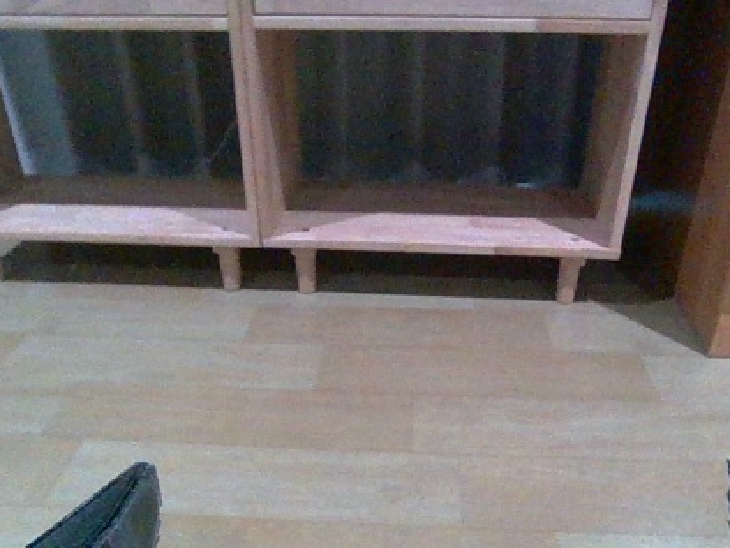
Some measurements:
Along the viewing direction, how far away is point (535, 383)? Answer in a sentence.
The distance between the lens and point (535, 383) is 99.2cm.
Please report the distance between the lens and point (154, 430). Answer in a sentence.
Looking through the camera, point (154, 430) is about 91.4cm away.
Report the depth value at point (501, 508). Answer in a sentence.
The range from the camera to point (501, 508) is 78.5cm.
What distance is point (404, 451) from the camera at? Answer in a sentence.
Point (404, 451) sits 87.4cm from the camera.
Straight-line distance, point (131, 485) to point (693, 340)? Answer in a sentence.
The direct distance between point (131, 485) and point (693, 340) works out to 113.2cm.
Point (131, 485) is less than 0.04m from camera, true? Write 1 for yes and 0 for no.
0
